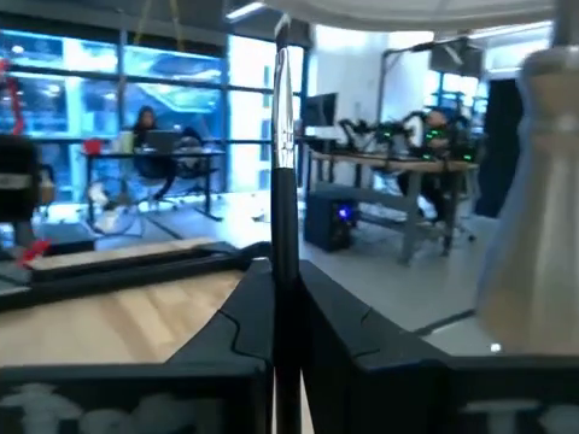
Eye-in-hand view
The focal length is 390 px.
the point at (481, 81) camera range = 4466 mm
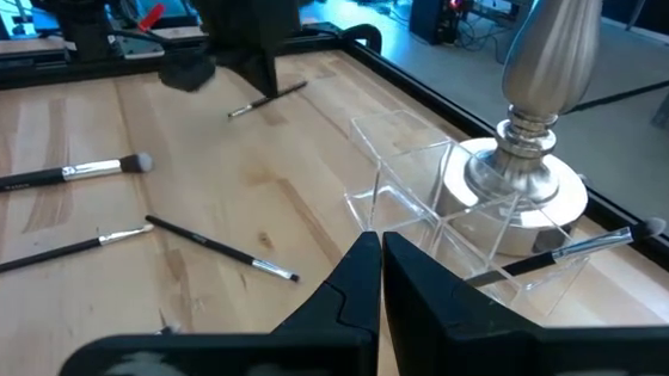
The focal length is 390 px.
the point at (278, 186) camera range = 366 mm
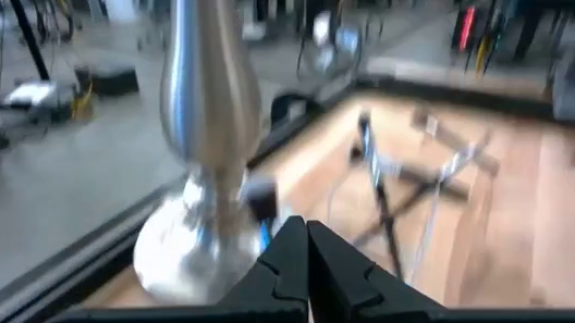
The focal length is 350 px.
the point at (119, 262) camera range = 271 mm
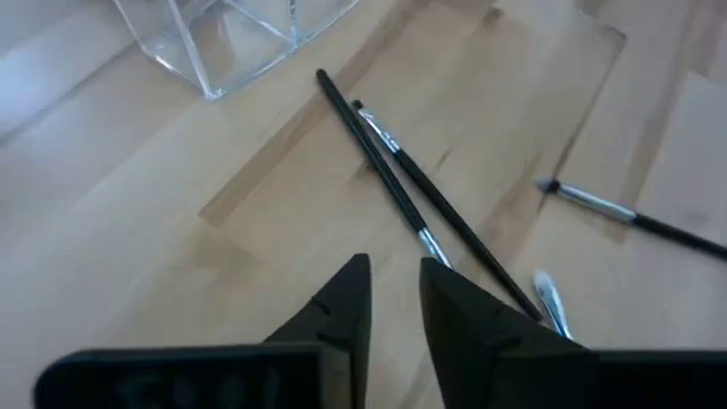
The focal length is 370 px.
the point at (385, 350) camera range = 151 mm
